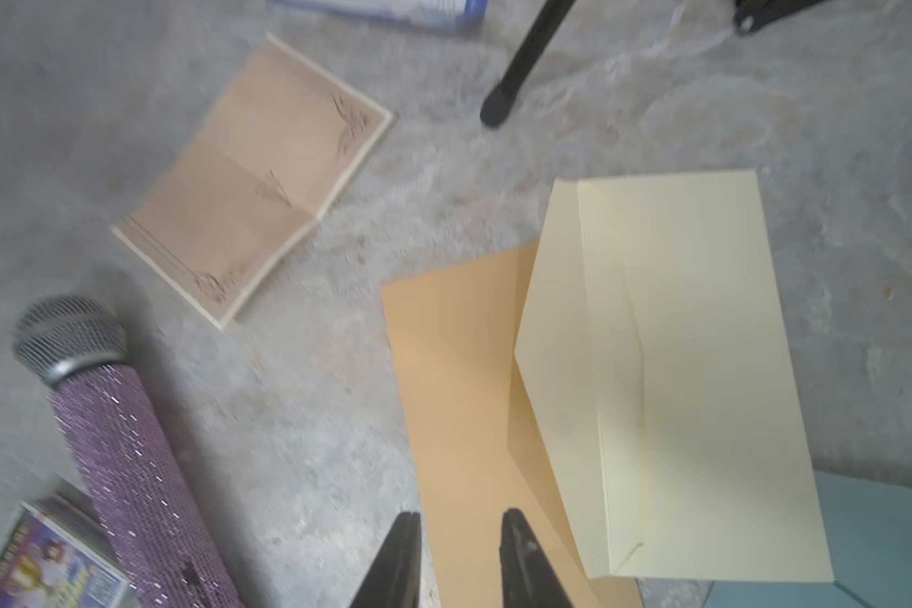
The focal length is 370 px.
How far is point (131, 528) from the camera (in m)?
0.20
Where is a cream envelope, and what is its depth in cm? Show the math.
Pixel: (653, 352)
Edges: (534, 411), (790, 362)
Apparent size = √((790 − 534)² + (411 − 362)²) = 261 px
Real size ≈ 15.5 cm
Distance = focal length × real size ÷ apparent size = 370 × 15.5 ÷ 261 = 22.0 cm
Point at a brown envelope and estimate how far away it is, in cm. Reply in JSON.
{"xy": [453, 311], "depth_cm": 24.5}
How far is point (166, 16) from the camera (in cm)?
31.4
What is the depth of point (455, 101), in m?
0.27
